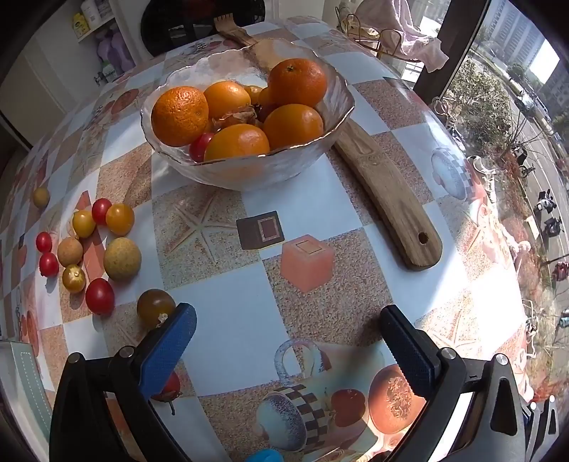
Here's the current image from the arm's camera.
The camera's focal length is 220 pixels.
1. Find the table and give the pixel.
x=228, y=313
